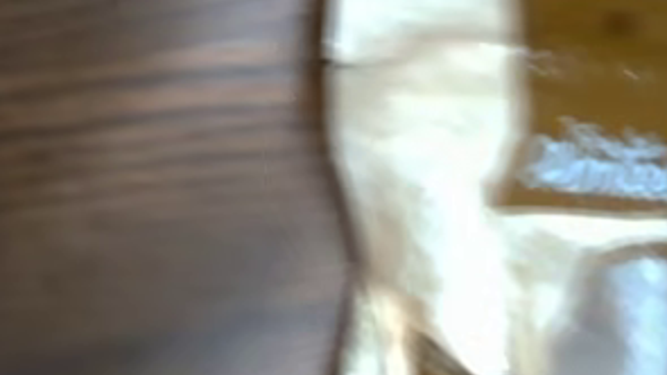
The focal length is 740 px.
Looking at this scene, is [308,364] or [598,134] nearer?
[598,134]

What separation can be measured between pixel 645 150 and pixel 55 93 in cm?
15.0

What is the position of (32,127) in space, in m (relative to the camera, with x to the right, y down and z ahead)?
(-0.071, -0.014, 0.182)

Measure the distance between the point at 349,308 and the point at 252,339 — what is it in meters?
0.028

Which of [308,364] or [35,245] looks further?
[308,364]

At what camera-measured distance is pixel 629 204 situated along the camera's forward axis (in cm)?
19.4

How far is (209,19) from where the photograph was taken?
184 millimetres

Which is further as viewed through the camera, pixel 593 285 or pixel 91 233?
pixel 593 285

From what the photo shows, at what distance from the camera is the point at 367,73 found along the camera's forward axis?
17.7cm

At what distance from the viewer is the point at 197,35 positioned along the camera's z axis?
18.4cm

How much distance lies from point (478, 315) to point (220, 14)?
103 mm

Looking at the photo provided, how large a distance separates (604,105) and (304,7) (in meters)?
0.082

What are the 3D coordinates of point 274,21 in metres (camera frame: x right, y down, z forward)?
(-0.014, -0.042, 0.187)

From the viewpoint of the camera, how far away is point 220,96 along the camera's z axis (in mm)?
189

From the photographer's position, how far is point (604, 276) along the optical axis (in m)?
0.212

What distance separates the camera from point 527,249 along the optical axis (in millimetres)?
195

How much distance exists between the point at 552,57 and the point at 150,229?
111mm

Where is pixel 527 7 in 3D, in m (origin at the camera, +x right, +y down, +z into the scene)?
(0.049, -0.045, 0.180)

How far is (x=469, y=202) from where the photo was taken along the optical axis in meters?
0.186

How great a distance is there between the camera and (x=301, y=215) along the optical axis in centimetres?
20.2

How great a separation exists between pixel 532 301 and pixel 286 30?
0.326ft
